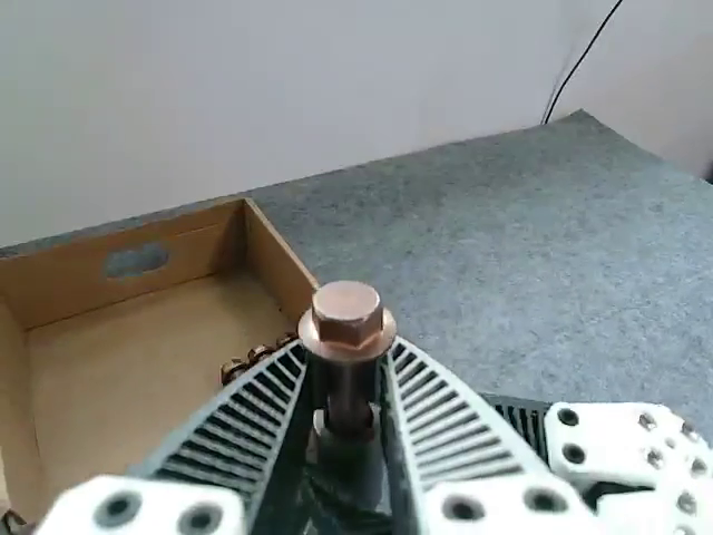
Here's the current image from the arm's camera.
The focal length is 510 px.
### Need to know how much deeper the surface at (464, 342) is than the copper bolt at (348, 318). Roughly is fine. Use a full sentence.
Measured from the camera, the surface at (464, 342) sits behind the copper bolt at (348, 318) by 11 in.

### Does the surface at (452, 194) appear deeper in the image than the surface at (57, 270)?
Yes.

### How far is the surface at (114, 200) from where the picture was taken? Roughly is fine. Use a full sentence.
The camera is separated from the surface at (114, 200) by 21 in.

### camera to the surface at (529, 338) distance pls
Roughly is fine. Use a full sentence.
The surface at (529, 338) sits 16 in from the camera.

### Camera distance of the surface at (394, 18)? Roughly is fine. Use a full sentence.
In this image, the depth of the surface at (394, 18) is roughly 21 in.

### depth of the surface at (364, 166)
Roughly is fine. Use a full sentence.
From where the picture was taken, the surface at (364, 166) is about 23 in away.

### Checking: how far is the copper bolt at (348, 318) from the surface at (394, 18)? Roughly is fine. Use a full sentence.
From the copper bolt at (348, 318) to the surface at (394, 18) it is 20 in.

